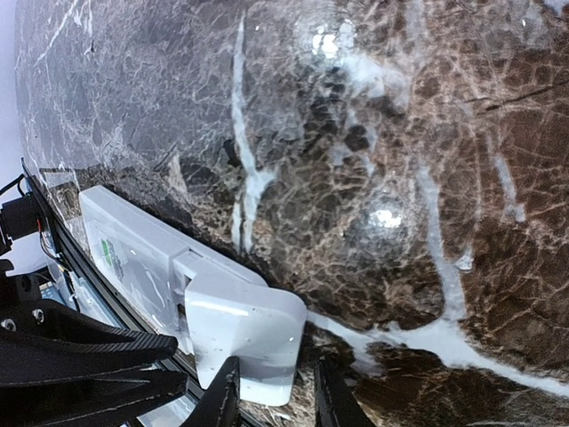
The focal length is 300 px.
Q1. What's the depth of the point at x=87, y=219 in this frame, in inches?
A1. 6.0 in

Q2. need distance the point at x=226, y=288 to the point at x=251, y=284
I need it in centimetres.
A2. 0.8 cm

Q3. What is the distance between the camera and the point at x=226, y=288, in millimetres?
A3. 87 mm

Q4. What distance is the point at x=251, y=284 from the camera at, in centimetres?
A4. 9.2 cm

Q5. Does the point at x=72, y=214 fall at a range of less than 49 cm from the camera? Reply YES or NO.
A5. YES

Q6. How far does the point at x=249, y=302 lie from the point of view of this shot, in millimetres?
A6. 82 mm

